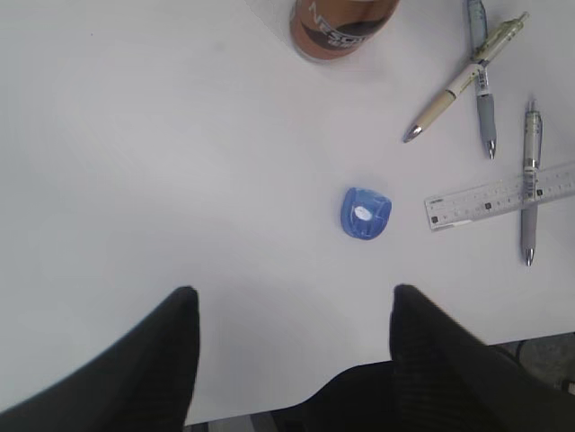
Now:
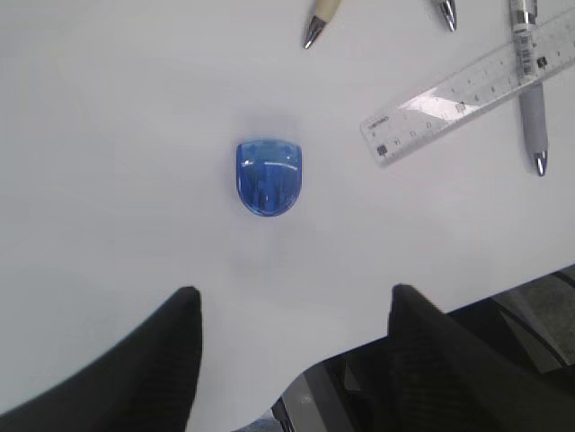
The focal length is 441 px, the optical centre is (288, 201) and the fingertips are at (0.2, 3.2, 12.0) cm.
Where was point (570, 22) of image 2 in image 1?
[559, 173]
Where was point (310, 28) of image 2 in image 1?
[410, 132]
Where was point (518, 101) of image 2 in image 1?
[520, 213]
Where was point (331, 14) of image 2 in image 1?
[426, 127]
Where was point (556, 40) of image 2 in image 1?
[549, 181]
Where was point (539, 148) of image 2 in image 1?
[529, 246]
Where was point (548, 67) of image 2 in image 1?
[542, 196]
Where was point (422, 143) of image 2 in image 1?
[460, 222]
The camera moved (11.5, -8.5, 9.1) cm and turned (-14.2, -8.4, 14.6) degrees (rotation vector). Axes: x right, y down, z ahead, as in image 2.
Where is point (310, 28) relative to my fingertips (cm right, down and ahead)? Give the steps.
Same point in image 1: (410, 132)
Lens distortion: small
With the camera's turn undone = (410, 132) rotated by (14.2, 8.4, -14.6) degrees = (457, -36)
Parallax in x = 457 - 310 = 147 px
Pixels from centre = 457 - 288 = 169 px
Depth = (focal length * move right - pixels from centre * move ahead) / parallax = (441 * 11.5 - 169 * 9.1) / 147 = (5071.5 - 1537.9) / 147 = 3533.6 / 147 = 24.0 cm
Right of the camera = (x - centre x) * depth / focal length = (310 - 288) * 24.0 / 441 = 1.2 cm
Down from the camera = (y - centre y) * depth / focal length = (28 - 201) * 24.0 / 441 = -9.4 cm
Offset = (right, down, depth) - fingertips = (1.2, -9.4, 24.0) - (0.2, 3.2, 12.0) = (1.0, -12.6, 12.0) cm
Is that point where the fingertips would close? no
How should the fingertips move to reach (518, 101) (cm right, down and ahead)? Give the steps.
Same point in image 1: (520, 213)
Lens distortion: small
With the camera's turn undone = (520, 213) rotated by (14.2, 8.4, -14.6) degrees = (602, 21)
Parallax in x = 602 - 518 = 84 px
Pixels from centre = 602 - 288 = 314 px
Depth = (focal length * move right - pixels from centre * move ahead) / parallax = (441 * 11.5 - 314 * 9.1) / 84 = (5071.5 - 2857.4) / 84 = 2214.1 / 84 = 26.4 cm
Right of the camera = (x - centre x) * depth / focal length = (518 - 288) * 26.4 / 441 = 13.8 cm
Down from the camera = (y - centre y) * depth / focal length = (101 - 201) * 26.4 / 441 = -6.0 cm
Offset = (right, down, depth) - fingertips = (13.8, -6.0, 26.4) - (0.2, 3.2, 12.0) = (13.6, -9.2, 14.4) cm
Is that point where the fingertips would close? no
